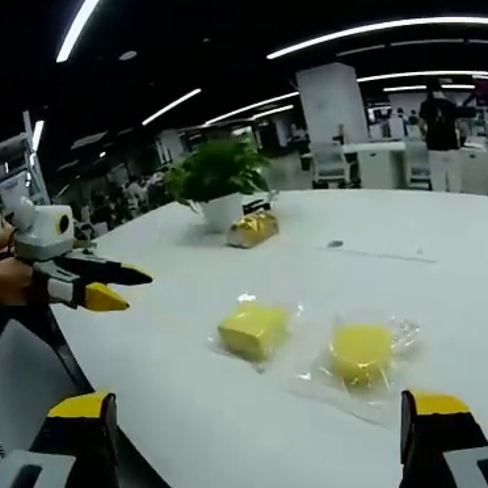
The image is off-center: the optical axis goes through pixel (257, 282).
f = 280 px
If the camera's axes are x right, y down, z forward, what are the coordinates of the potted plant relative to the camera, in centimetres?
[-12.6, -34.1, 85.6]
